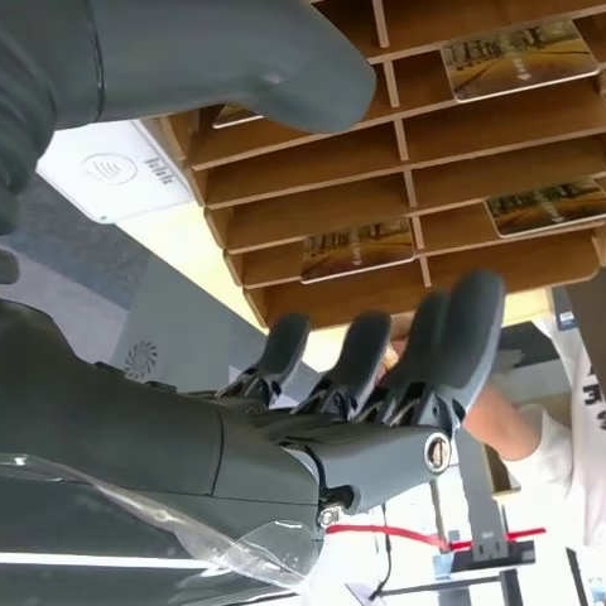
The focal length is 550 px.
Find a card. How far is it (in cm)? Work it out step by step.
Location: (511, 59)
Endpoints: (447, 73), (585, 44)
Size in the image = √((585 - 447)² + (73 - 44)²) = 141 px
Physical size ≈ 5.4 cm
Depth = focal length · physical size / size in the image = 550 · 5.4 / 141 = 21.1 cm
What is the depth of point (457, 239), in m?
0.289
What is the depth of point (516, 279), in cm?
30.2
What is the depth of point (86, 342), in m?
2.206
